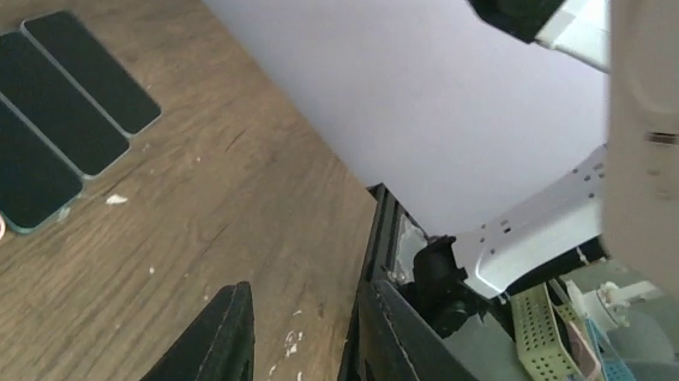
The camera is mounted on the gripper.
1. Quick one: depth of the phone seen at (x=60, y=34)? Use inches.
18.2 inches
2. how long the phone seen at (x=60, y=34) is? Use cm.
14.4 centimetres
